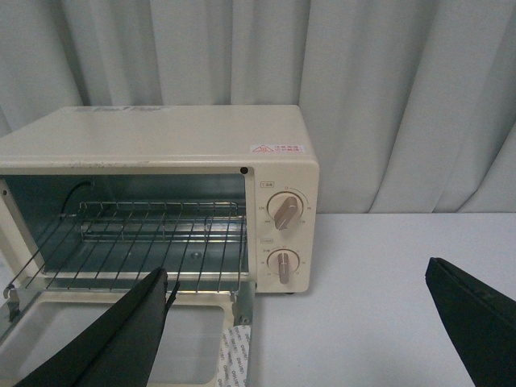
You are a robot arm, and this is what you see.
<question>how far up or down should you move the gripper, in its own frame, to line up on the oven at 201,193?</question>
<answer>176 millimetres down</answer>
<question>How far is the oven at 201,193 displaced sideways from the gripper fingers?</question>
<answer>97 millimetres left</answer>
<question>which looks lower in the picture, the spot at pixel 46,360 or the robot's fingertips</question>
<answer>the spot at pixel 46,360</answer>
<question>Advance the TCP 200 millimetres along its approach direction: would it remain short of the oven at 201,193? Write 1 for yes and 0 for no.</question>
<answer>1</answer>
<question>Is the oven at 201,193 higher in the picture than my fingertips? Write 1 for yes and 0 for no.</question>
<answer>1</answer>
